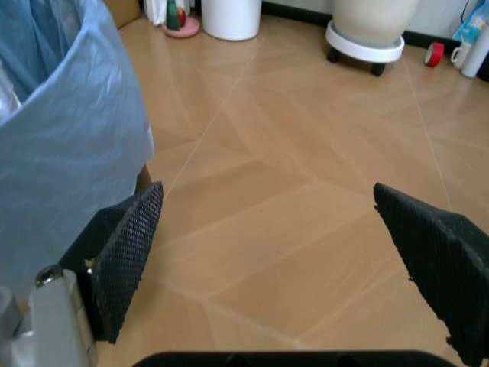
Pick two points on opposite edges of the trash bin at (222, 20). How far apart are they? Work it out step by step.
Actual span ≈ 32.5 cm
Opposite edges: (202, 20), (259, 20)
Span in pixels = 259 − 202 = 57 px
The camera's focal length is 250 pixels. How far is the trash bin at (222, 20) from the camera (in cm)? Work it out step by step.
Depth = focal length × actual span ÷ span in pixels = 250 × 32.5 ÷ 57 = 142.5 cm
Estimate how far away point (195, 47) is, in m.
1.317
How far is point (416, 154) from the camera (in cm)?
88.8
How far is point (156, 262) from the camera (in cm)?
57.7
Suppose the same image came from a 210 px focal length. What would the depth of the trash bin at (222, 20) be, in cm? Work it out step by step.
Depth = focal length × actual span ÷ span in pixels = 210 × 32.5 ÷ 57 = 119.7 cm
